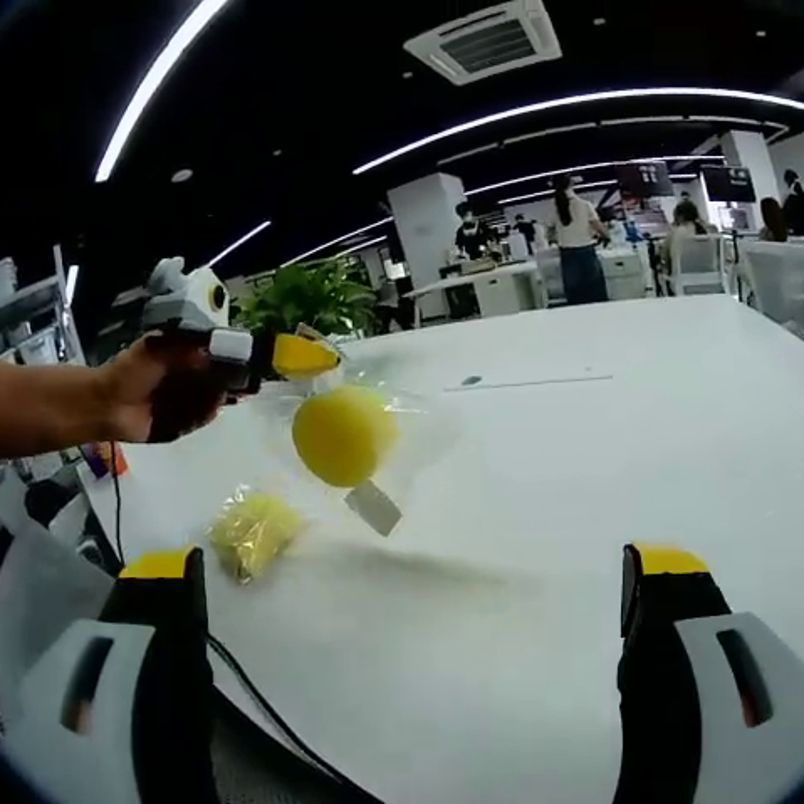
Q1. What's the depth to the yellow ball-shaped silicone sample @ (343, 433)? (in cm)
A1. It's roughly 25.2 centimetres from the lens.

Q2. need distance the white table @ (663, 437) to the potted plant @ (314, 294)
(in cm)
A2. Around 77.3 centimetres, point to point.

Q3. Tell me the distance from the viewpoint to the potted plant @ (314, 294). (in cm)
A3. It's 81.3 centimetres away.

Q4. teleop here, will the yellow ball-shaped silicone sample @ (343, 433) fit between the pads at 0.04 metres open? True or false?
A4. false

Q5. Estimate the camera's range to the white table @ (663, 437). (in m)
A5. The depth is 0.321 metres.

